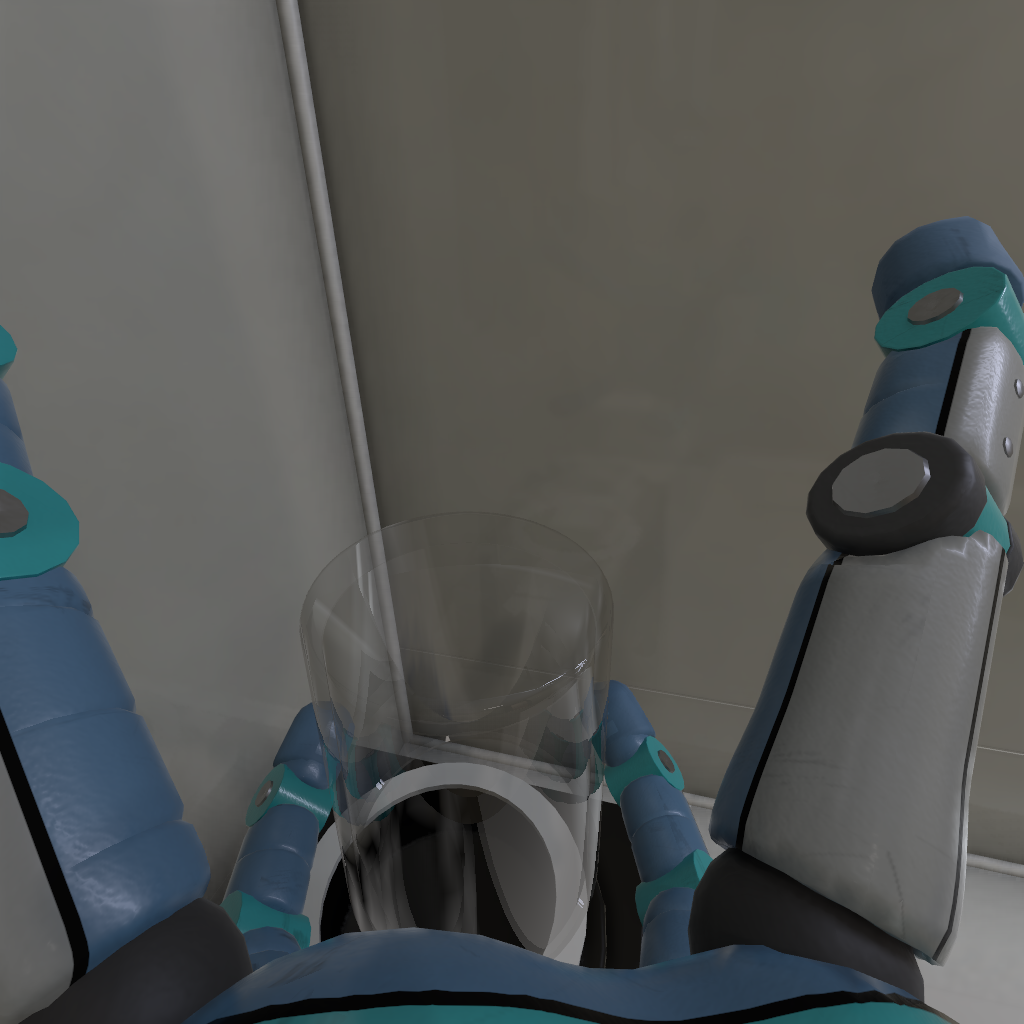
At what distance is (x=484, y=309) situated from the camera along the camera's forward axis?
0.770ft

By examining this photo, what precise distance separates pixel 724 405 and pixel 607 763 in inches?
6.11

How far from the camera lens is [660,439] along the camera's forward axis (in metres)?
0.238

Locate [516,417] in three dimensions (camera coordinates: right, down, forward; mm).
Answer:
(2, -44, 252)

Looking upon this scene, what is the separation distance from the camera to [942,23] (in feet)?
0.529

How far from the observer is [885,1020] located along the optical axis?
0.030m

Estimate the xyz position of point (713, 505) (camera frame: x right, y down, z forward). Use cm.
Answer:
(9.2, -0.3, 24.5)

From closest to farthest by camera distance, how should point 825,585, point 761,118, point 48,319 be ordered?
point 825,585 < point 48,319 < point 761,118

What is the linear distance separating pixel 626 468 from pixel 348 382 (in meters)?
0.140

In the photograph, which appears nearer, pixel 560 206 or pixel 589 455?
pixel 560 206

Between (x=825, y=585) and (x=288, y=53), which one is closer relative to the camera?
(x=825, y=585)

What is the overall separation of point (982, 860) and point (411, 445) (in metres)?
0.373

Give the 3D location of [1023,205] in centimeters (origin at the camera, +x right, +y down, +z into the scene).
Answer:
(16.5, -9.9, 17.4)

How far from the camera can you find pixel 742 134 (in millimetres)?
185

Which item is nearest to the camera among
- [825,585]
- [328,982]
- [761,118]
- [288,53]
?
[328,982]

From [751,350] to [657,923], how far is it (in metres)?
0.194

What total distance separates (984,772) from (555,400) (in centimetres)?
28.0

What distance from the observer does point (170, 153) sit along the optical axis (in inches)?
6.51

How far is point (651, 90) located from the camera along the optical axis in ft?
0.613

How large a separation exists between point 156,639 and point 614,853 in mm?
191

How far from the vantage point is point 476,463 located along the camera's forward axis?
269mm

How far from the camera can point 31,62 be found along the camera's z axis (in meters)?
0.129

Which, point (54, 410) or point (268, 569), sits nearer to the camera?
point (54, 410)
